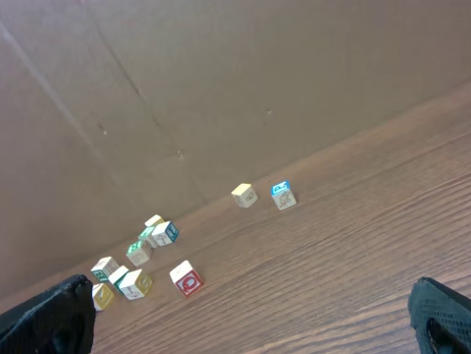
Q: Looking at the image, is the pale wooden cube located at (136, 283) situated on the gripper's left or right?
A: left
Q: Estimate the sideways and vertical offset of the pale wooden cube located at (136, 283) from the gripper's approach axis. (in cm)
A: 18.3 to the left, 26.8 down
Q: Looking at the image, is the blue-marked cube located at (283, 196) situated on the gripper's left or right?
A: right
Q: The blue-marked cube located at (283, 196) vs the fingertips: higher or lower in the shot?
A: higher
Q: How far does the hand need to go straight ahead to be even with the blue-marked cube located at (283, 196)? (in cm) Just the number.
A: 36.5
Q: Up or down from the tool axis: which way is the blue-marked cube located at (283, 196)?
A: down
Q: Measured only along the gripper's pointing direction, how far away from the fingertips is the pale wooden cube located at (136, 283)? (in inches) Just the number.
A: 11.3
